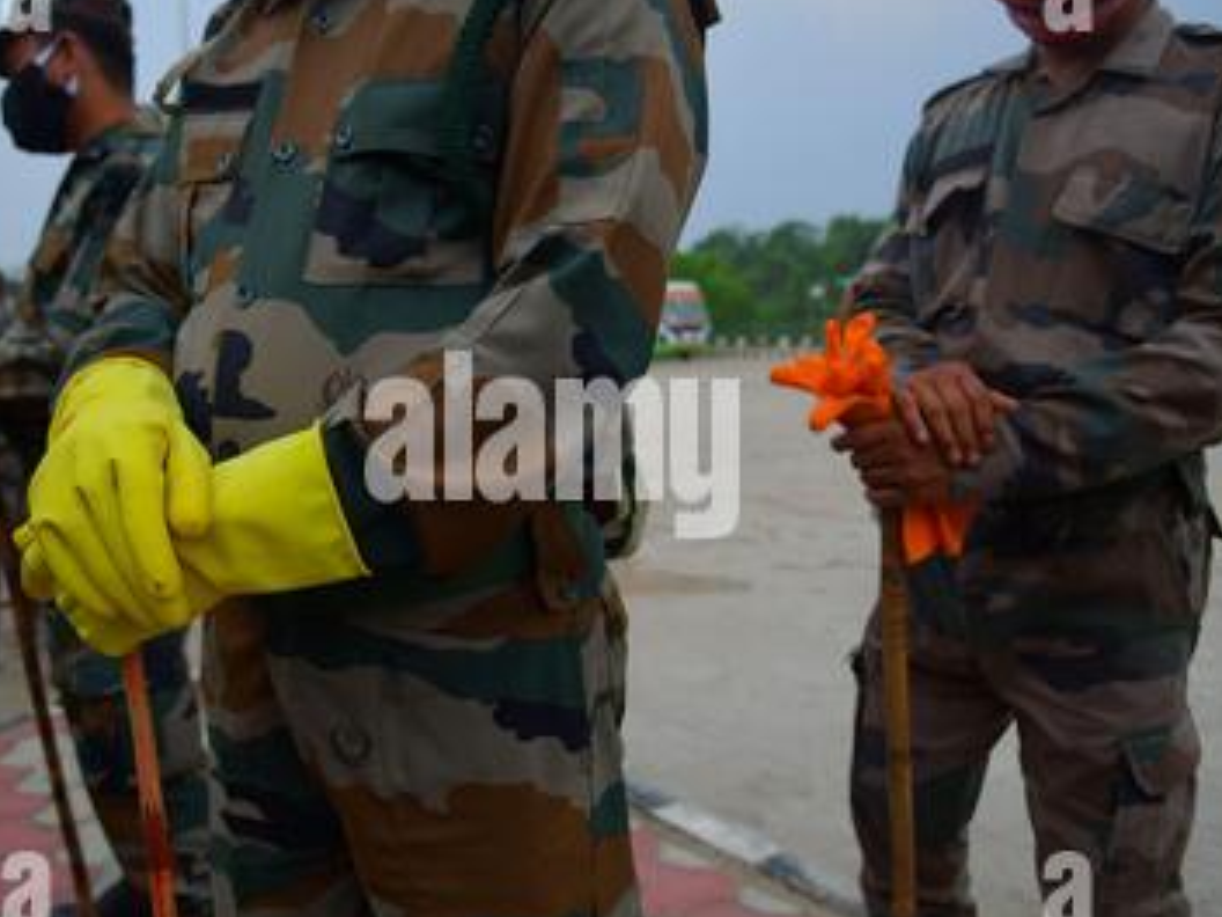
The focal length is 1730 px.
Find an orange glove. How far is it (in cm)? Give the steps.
Position in the image: (866, 401)
Endpoints: (827, 328), (949, 554)
Span in pixels = sqrt((949 - 827)**2 + (554 - 328)**2) = 257 px
True span ~ 27.5 cm
Depth = focal length * true span / span in pixels = 1730 * 27.5 / 257 = 185.1 cm
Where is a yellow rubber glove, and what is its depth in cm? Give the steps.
Position in the image: (116, 501)
Endpoints: (119, 651), (126, 359)
Span in pixels = sqrt((126 - 119)**2 + (651 - 359)**2) = 292 px
True span ~ 27.6 cm
Depth = focal length * true span / span in pixels = 1730 * 27.6 / 292 = 163.5 cm
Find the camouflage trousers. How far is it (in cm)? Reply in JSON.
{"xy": [1070, 706], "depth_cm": 212.3}
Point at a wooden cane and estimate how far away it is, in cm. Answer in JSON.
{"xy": [39, 703], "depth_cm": 248.6}
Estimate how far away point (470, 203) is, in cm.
173.9
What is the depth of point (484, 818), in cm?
177.7
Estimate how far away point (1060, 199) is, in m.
2.15
